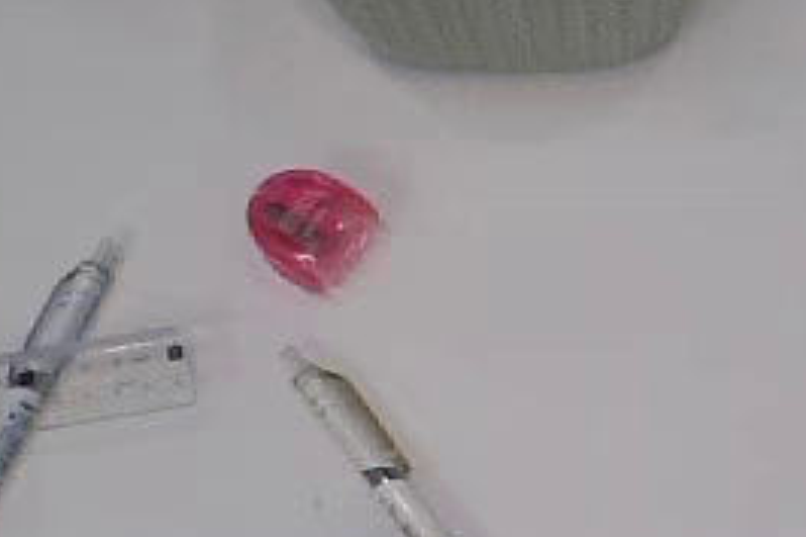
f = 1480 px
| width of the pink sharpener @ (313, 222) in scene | 4 cm |
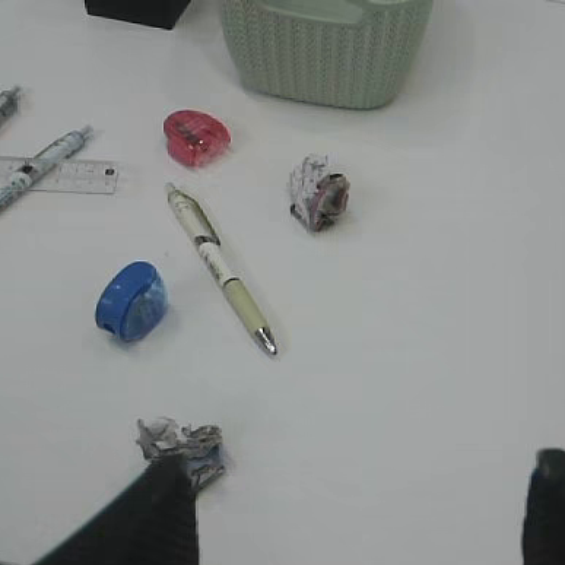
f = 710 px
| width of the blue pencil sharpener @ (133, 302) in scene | 4 cm |
